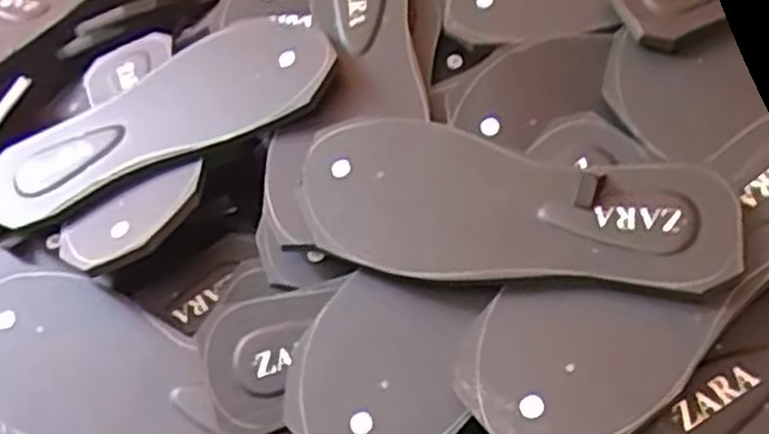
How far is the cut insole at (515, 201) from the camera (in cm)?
45.7
